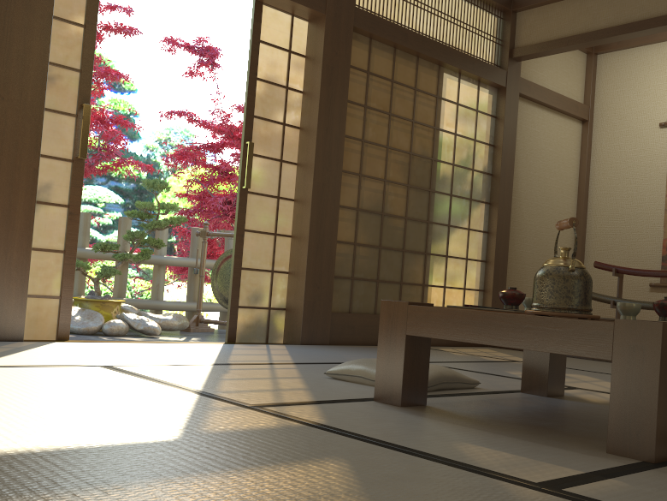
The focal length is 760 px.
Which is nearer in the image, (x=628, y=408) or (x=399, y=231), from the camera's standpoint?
(x=628, y=408)

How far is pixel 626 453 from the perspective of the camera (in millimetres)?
1903

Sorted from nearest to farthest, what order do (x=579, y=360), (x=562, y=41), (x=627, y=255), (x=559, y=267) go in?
(x=559, y=267)
(x=579, y=360)
(x=562, y=41)
(x=627, y=255)

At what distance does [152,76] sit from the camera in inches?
438

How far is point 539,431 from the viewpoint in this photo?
2216mm

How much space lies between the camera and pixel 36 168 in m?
3.89

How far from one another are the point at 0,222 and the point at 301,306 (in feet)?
6.48

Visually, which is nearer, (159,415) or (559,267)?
(159,415)

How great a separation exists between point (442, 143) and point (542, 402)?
3.49 metres

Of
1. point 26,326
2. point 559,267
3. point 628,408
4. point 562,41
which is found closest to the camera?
point 628,408

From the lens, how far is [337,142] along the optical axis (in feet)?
17.1

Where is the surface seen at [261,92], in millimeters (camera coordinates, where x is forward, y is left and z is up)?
(5047, 476, 1044)

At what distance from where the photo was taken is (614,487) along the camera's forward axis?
1.56 m

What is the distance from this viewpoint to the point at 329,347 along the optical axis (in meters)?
4.97

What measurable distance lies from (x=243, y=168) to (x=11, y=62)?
5.14ft

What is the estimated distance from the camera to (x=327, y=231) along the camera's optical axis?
5.17 m

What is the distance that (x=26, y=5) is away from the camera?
386 centimetres

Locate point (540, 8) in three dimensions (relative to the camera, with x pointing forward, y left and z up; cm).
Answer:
(639, -174, 204)

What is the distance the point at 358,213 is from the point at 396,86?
3.43ft

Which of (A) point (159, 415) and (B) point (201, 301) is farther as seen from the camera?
(B) point (201, 301)

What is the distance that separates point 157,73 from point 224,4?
153cm

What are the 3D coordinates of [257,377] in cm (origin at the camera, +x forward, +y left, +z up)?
(305, 30, -51)

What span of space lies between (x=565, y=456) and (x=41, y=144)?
10.8ft
